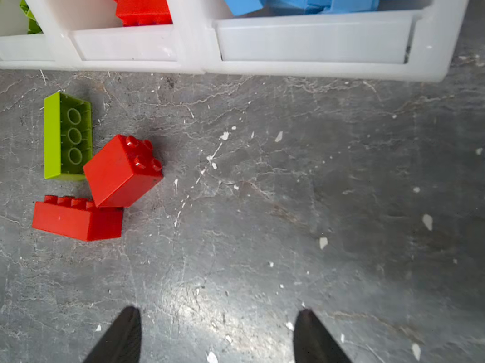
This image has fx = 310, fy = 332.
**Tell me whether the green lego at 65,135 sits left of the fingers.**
yes

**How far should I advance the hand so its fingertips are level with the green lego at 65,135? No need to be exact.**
16 centimetres or so.

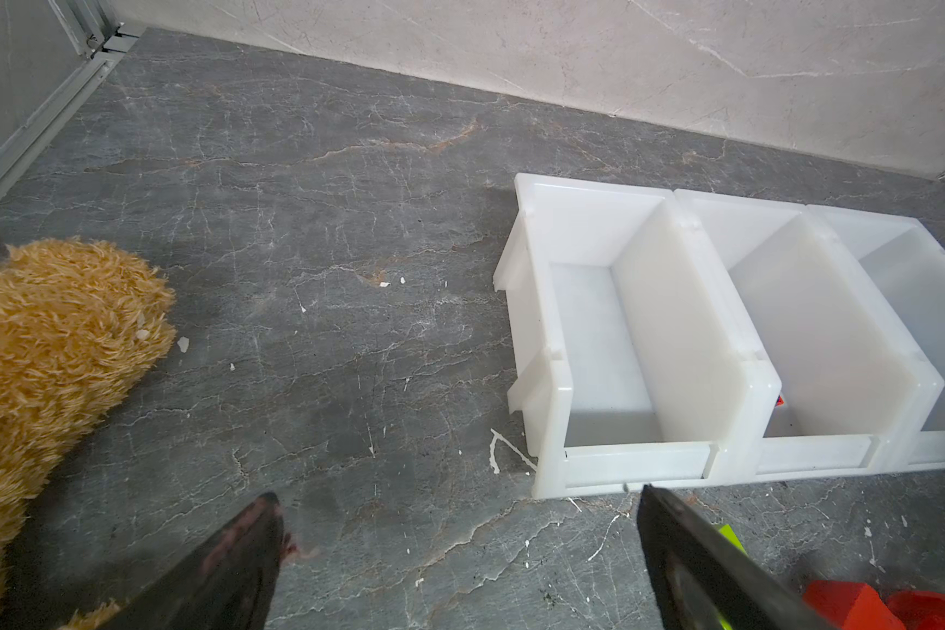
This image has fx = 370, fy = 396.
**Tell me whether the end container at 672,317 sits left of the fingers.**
no

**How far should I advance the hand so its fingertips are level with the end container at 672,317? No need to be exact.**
16 centimetres or so.

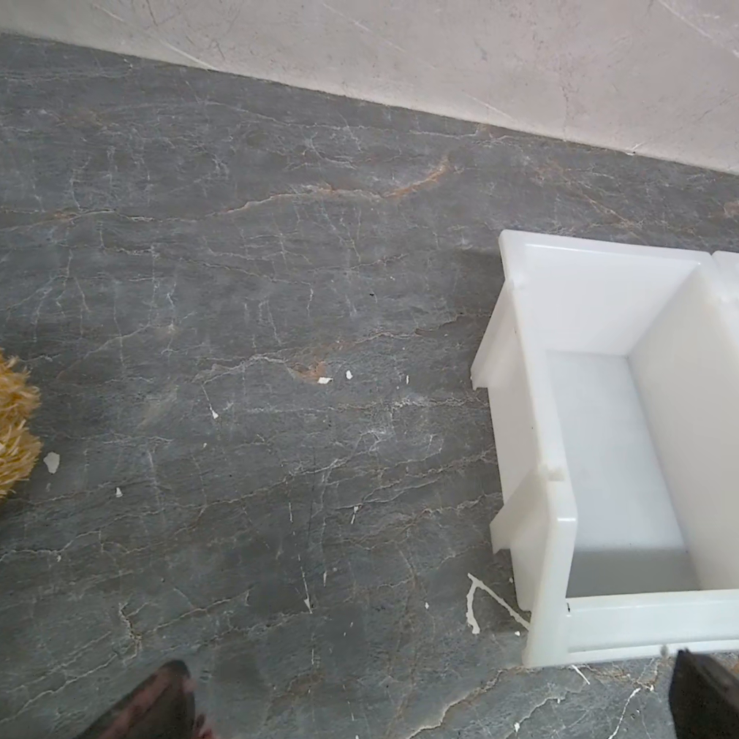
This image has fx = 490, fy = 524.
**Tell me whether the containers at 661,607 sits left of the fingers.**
no

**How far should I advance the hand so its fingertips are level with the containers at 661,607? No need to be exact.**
9 centimetres or so.

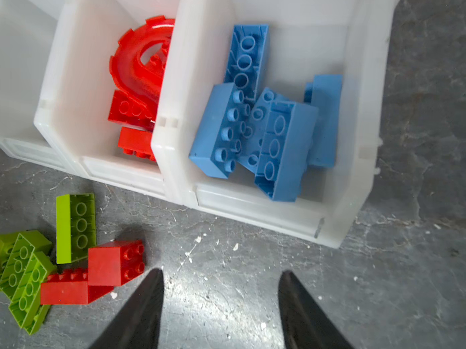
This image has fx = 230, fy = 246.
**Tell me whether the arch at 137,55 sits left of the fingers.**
yes

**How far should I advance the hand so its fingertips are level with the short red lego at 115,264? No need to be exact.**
8 centimetres or so.

